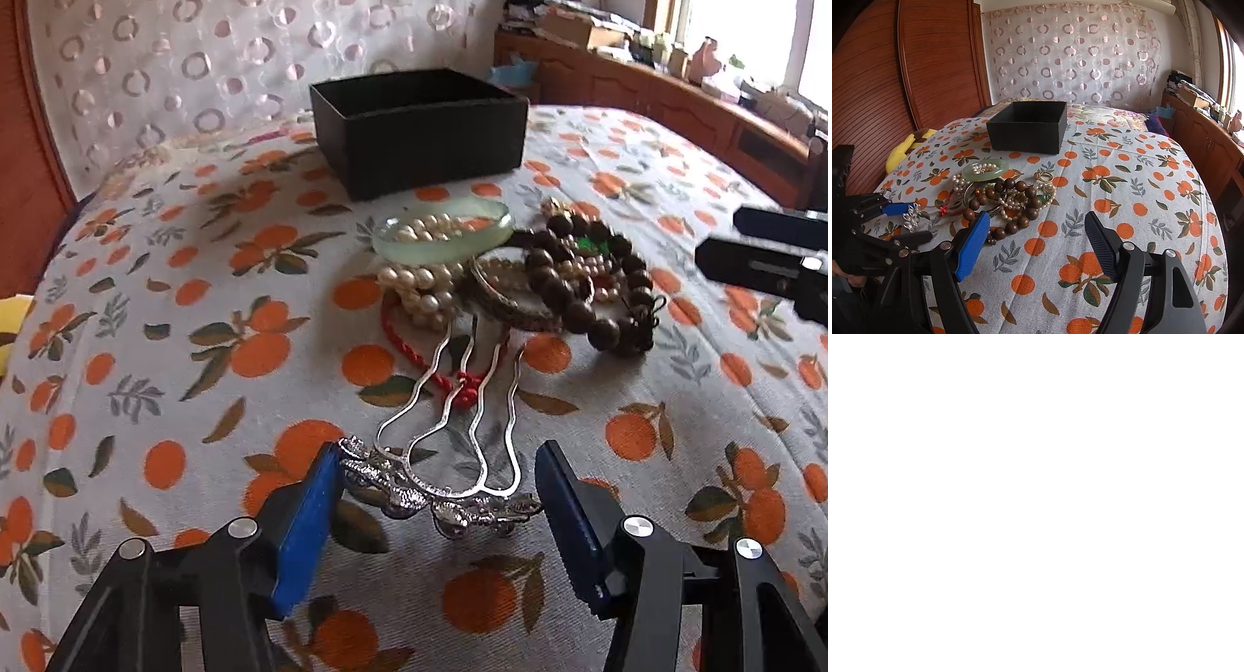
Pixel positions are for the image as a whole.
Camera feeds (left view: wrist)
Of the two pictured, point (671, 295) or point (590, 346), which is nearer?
point (590, 346)

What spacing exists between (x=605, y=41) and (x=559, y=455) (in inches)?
76.57

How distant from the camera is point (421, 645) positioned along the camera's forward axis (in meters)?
0.089

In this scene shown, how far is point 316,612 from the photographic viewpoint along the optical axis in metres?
0.096

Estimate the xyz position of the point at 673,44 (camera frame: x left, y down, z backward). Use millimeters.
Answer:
(-1107, -1318, -1134)

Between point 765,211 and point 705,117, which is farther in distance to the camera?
point 705,117

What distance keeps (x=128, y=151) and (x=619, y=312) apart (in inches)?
90.38

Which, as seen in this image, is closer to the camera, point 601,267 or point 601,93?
point 601,267

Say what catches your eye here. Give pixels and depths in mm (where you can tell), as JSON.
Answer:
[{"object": "black box", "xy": [422, 132], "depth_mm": 221}, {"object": "dark wooden bead bracelet", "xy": [598, 289]}, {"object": "jade bangle", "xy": [443, 231]}, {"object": "bed", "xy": [670, 466], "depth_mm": 121}]

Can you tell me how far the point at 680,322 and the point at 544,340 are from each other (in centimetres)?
7.7

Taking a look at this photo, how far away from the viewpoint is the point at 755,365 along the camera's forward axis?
14.8cm

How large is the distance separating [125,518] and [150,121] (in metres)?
2.176

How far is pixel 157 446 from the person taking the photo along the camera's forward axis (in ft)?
0.436

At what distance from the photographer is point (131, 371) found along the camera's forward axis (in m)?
0.158

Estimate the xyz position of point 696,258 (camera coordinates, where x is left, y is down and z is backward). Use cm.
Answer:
(-10.7, -3.1, -12.3)

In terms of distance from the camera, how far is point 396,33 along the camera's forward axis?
164.0cm

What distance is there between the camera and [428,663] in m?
0.085

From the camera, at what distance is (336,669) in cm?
8.4
